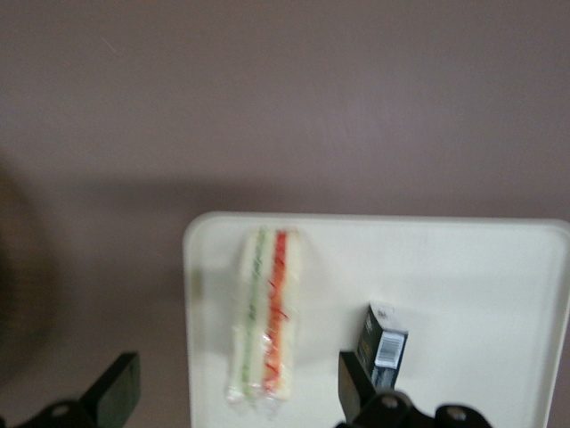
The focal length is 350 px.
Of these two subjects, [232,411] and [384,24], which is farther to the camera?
[232,411]

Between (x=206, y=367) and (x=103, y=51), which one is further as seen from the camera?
(x=206, y=367)

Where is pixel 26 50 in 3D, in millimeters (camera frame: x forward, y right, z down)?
(309, -235, -151)

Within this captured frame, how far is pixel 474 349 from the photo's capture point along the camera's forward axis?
36.1cm

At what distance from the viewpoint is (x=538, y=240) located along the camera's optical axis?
341 millimetres

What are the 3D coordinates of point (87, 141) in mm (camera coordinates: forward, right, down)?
(324, -188, -73)

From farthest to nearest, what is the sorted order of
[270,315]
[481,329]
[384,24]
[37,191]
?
1. [481,329]
2. [37,191]
3. [384,24]
4. [270,315]

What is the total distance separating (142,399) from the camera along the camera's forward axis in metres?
0.371

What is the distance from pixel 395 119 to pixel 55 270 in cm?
36.5

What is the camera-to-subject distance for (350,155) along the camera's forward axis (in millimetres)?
327

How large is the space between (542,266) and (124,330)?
43.2 centimetres

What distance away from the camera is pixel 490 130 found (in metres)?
0.323

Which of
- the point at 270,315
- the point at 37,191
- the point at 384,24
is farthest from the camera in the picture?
the point at 37,191

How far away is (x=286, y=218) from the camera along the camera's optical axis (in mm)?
336

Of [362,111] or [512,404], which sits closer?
[362,111]

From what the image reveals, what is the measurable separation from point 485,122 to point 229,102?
0.240 m

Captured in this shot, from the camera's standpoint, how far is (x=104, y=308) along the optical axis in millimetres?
353

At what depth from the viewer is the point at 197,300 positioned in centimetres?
34.9

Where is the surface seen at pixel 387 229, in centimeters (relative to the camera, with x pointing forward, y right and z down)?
(33.8, 9.8, 1.1)

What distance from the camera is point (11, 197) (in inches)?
13.06

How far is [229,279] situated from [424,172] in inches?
8.54

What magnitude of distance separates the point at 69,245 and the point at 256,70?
0.817 feet

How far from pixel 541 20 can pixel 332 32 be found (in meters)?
0.185
